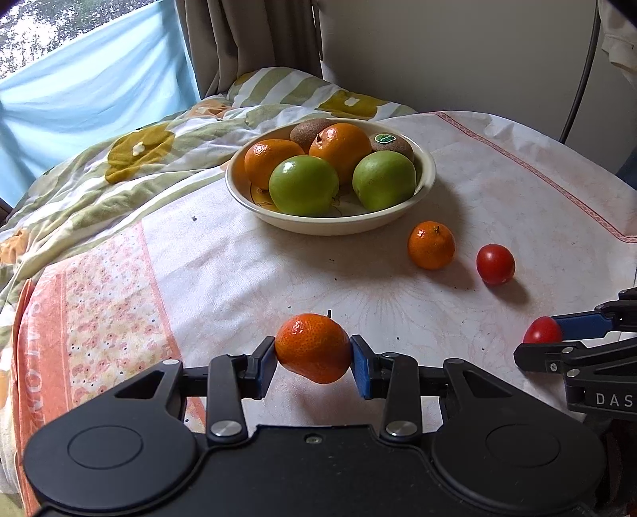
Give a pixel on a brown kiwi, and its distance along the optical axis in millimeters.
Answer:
(392, 144), 258 millimeters

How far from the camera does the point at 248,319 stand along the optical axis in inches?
7.89

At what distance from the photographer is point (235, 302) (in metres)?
0.21

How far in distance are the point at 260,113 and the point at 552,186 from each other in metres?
0.78

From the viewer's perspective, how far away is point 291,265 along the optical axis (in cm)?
22.8

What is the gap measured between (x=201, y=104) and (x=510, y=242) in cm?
118.8

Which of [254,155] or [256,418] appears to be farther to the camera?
[254,155]

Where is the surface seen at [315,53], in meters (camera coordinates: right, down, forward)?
(0.007, -1.081, 1.146)

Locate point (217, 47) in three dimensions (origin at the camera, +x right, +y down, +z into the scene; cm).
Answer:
(-38.1, -90.4, 86.8)

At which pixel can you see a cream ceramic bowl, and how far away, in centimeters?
(427,175), 24.2 centimeters

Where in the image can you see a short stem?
(329, 313)

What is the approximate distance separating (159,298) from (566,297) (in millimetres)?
345

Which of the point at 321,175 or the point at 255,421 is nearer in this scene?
the point at 255,421

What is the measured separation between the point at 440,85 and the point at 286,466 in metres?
1.13

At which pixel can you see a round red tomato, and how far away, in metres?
[495, 263], 0.187 metres

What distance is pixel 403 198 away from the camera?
222 mm

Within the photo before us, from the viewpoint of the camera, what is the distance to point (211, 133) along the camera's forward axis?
722 mm

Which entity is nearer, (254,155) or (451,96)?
(254,155)

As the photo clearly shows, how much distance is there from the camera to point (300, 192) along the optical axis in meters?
0.22

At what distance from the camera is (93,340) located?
19.4 centimetres

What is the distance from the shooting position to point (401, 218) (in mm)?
254
